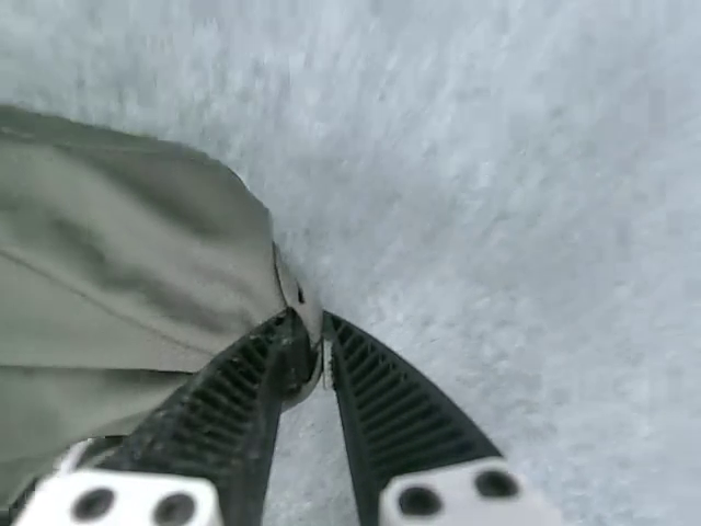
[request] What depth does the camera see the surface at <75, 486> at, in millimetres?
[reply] 74 millimetres.
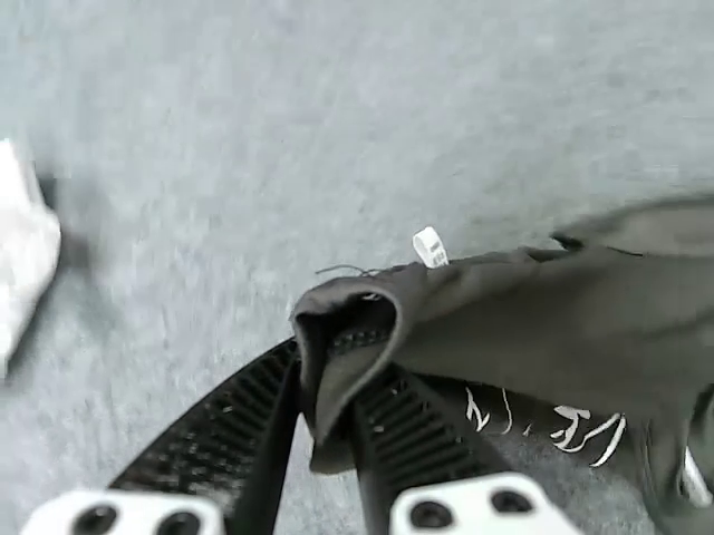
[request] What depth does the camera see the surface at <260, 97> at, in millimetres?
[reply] 396 millimetres.
